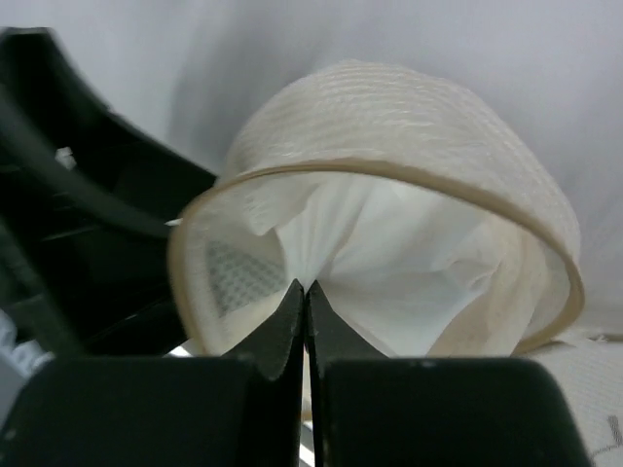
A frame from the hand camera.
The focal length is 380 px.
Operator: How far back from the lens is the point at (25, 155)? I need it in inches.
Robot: Seen from the camera, the point at (25, 155) lies at a depth of 4.1 inches.
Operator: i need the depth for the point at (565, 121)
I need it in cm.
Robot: The range from the camera to the point at (565, 121) is 18.5 centimeters.
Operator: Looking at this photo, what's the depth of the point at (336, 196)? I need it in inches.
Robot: Relative to the camera, the point at (336, 196) sits at a depth of 5.8 inches.
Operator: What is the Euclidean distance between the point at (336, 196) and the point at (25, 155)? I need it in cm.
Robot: The straight-line distance between the point at (336, 196) and the point at (25, 155) is 9.9 centimeters.
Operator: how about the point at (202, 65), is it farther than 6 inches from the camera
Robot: yes
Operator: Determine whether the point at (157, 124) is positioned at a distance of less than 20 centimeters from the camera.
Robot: no
